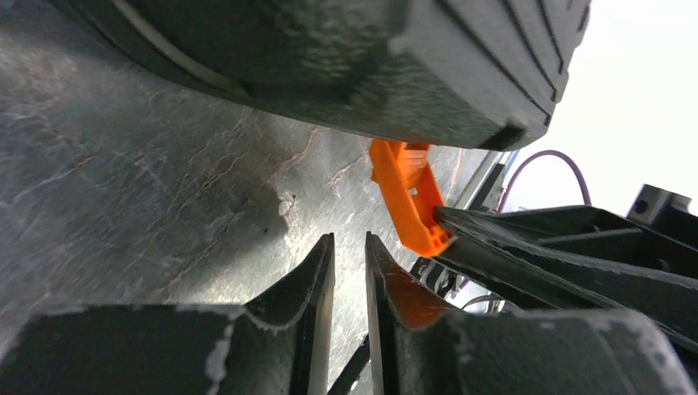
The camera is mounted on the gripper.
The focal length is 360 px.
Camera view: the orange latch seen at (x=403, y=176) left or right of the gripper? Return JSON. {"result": "right"}
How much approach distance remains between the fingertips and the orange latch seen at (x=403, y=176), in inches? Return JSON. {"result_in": 0.5}
